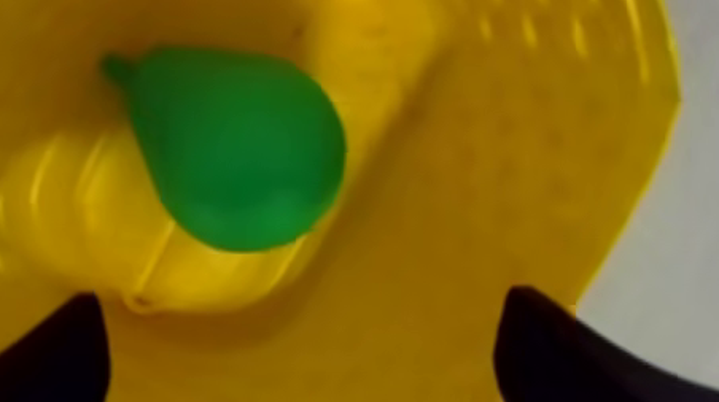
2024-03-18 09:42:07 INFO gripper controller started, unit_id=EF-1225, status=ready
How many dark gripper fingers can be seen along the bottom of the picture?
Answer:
Two
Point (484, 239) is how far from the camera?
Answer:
8.1 inches.
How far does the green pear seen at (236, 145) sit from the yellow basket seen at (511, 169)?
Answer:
3.7 inches.
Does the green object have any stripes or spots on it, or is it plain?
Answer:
It looks plain and smooth, with no stripes or spots.
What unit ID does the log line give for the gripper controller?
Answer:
The unit ID in the log line is EF-1225.
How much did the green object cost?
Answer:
The photo can't tell me what the green object cost.
